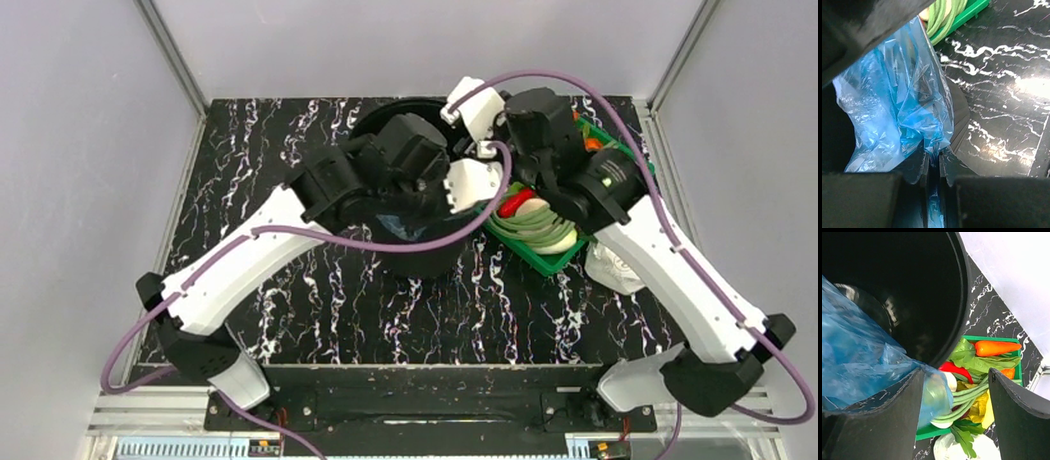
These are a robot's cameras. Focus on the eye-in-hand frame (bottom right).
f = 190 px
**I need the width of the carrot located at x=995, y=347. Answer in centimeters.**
4.1cm

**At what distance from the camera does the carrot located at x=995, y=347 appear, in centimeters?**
54.1cm

